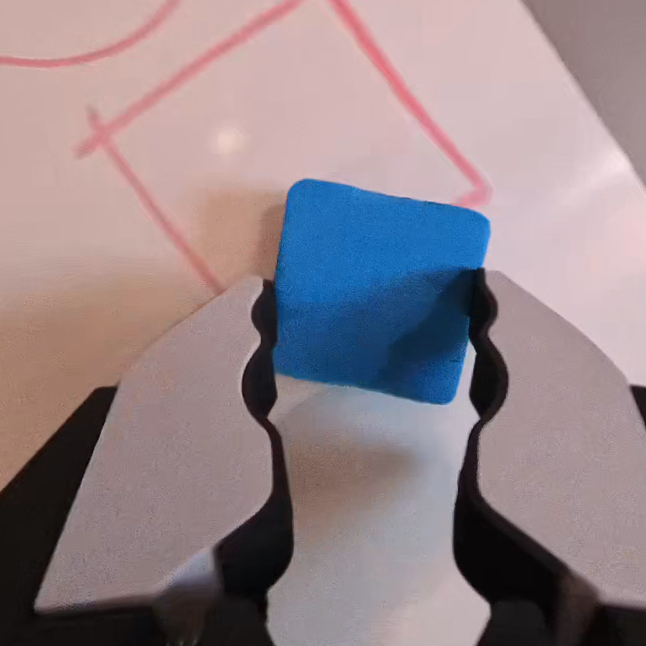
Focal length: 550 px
### Determine whether the spot at (x=1, y=61) is located at a distance greater than 0.07 meters from the camera.
yes

### the depth at the spot at (x=211, y=110)? Give it in m. Answer in a sentence.
It's 0.154 meters away.

### Nearer to camera: the spot at (x=104, y=477), or the spot at (x=474, y=602)? Answer in a sentence.
I'd say the spot at (x=104, y=477).

